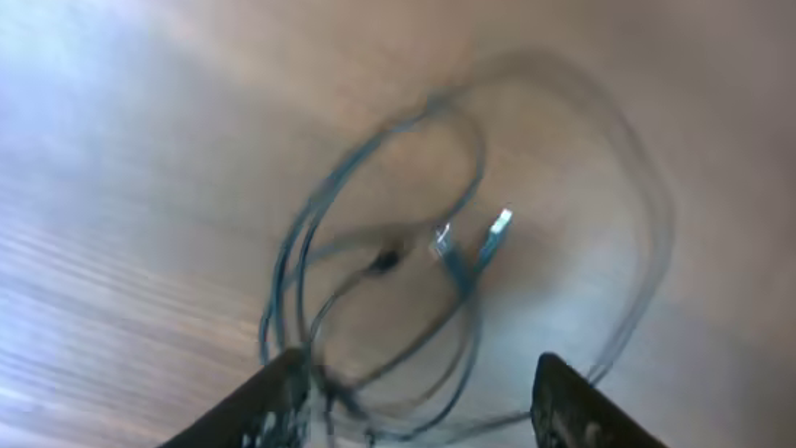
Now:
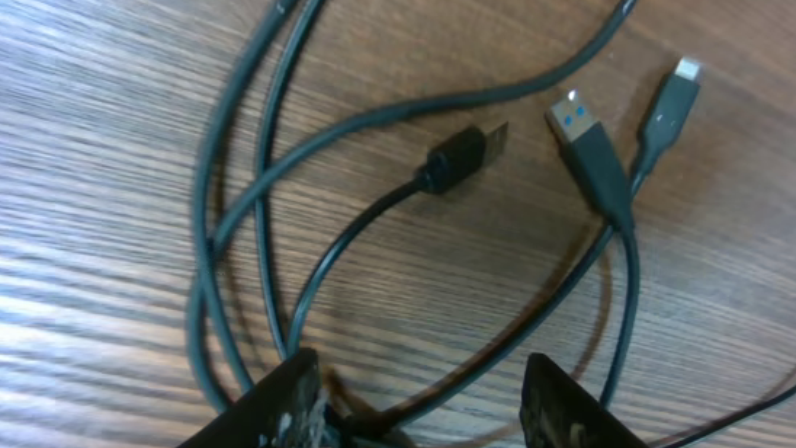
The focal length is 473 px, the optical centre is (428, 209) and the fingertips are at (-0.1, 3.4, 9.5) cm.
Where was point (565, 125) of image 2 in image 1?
[441, 245]
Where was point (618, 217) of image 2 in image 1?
[467, 291]
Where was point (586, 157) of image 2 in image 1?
[450, 261]
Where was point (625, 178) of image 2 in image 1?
[470, 272]
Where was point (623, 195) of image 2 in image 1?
[470, 280]
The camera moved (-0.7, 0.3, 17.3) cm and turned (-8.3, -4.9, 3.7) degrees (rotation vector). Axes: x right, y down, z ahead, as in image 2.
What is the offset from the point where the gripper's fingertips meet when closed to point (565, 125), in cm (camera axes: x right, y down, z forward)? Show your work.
Match in image 1: (441, 245)
Lens distortion: small
Corrected for the turn = (441, 245) rotated by (8.3, 4.9, -3.7) degrees = (482, 174)
Parallax in x = 482 − 565 = -83 px
Pixels from centre = 482 − 428 = 54 px
Depth = (focal length × move right − pixels from centre × move ahead) ÷ parallax = (473 × (-0.7) − 54 × 17.3) ÷ (-83) = (-331.1 − 934.2) ÷ (-83) = -1265.3 ÷ (-83) = 15.2 cm
Right of the camera = (x − centre x) × depth ÷ focal length = (565 − 428) × 15.2 ÷ 473 = 4.4 cm
Down from the camera = (y − centre y) × depth ÷ focal length = (125 − 209) × 15.2 ÷ 473 = -2.7 cm
From the fingertips = (right, down, depth) − fingertips = (4.4, -2.7, 15.2) − (-0.1, 3.4, 9.5) = (4.5, -6.1, 5.7) cm
Between the fingers? no
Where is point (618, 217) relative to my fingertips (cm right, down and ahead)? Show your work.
Match in image 1: (467, 291)
Lens distortion: small
Corrected for the turn = (467, 291) rotated by (8.3, 4.9, -3.7) degrees = (510, 218)
Parallax in x = 510 − 618 = -108 px
Pixels from centre = 510 − 428 = 82 px
Depth = (focal length × move right − pixels from centre × move ahead) ÷ parallax = (473 × (-0.7) − 82 × 17.3) ÷ (-108) = (-331.1 − 1418.6) ÷ (-108) = -1749.7 ÷ (-108) = 16.2 cm
Right of the camera = (x − centre x) × depth ÷ focal length = (618 − 428) × 16.2 ÷ 473 = 6.5 cm
Down from the camera = (y − centre y) × depth ÷ focal length = (217 − 209) × 16.2 ÷ 473 = 0.3 cm
From the fingertips = (right, down, depth) − fingertips = (6.5, 0.3, 16.2) − (-0.1, 3.4, 9.5) = (6.6, -3.1, 6.7) cm
Between the fingers? no
